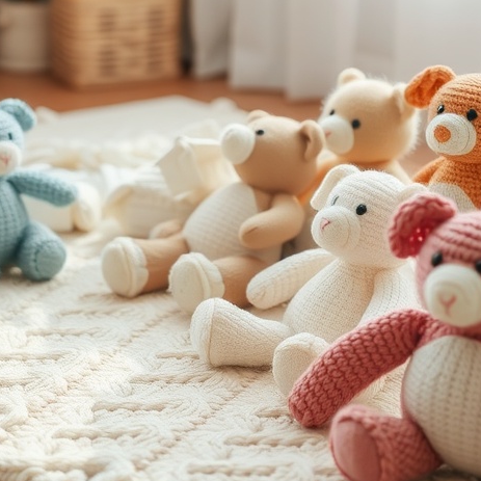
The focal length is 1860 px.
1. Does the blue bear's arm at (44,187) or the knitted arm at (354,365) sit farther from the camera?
The blue bear's arm.
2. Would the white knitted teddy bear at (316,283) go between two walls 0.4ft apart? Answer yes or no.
No.
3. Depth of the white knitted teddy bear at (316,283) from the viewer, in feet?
5.9ft.
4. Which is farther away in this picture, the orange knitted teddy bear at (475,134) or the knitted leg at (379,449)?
The orange knitted teddy bear.
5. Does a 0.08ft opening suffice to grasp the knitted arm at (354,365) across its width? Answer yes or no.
No.
